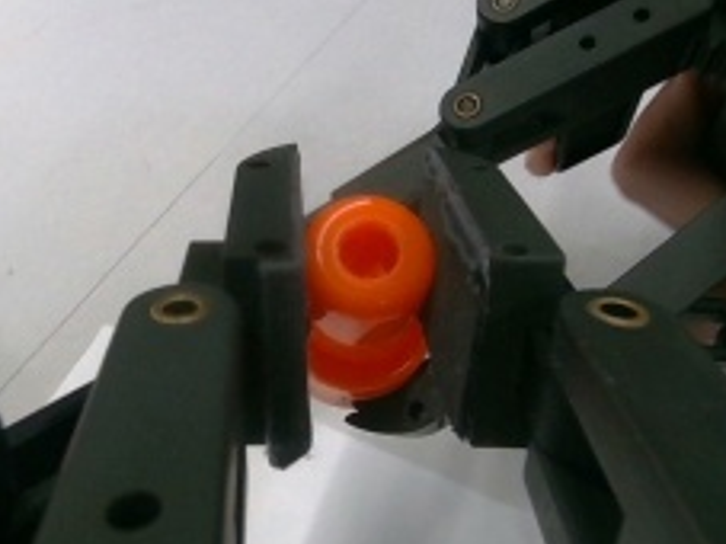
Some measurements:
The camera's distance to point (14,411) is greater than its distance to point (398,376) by 7.1 centimetres.
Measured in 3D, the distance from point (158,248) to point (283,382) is 15.8 centimetres.
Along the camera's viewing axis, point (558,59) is 12.6 centimetres out.
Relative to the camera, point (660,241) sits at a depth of 25.9 centimetres.
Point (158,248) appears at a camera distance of 21.9 centimetres.
